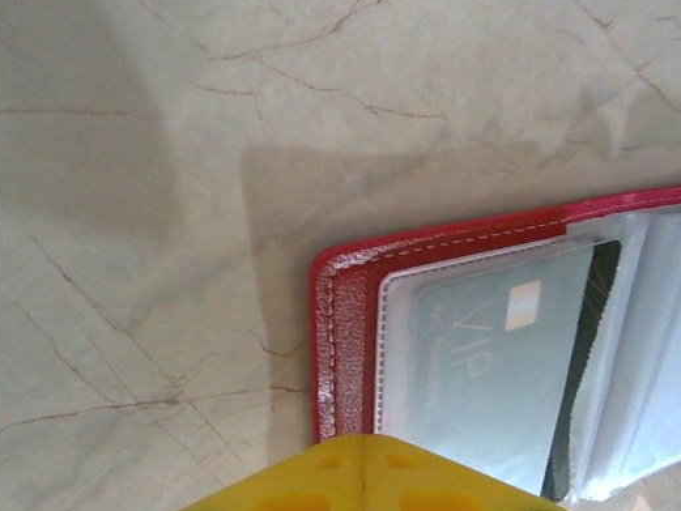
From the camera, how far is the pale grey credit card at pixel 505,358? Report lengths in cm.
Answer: It's 11.5 centimeters away.
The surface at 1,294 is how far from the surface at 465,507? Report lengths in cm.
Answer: They're about 7.3 centimeters apart.
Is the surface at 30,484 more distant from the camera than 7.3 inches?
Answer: nope
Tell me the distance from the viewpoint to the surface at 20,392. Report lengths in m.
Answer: Roughly 0.083 meters from the viewpoint.
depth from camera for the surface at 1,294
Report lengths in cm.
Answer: Estimated at 7.7 centimeters.
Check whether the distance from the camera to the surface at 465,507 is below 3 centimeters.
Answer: nope
